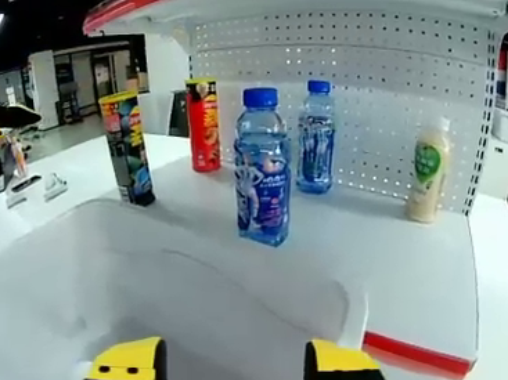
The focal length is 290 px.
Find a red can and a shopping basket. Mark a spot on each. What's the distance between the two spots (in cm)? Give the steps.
Red can: pixel (202, 125), depth ≈ 61.2 cm
Shopping basket: pixel (60, 326), depth ≈ 37.1 cm
Difference in the image plane ≈ 42.1 cm
Depth difference = 61.2 − 37.1 = 24.1 cm
Distance = √(difference in the image plane² + depth difference²) = √(42.1² + 24.1²) = 48.5 cm
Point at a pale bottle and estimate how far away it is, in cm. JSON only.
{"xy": [427, 177], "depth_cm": 39.1}
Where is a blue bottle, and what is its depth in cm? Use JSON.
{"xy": [262, 166], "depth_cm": 33.2}
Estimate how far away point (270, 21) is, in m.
0.528
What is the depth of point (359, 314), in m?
0.203
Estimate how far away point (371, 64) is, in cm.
45.6
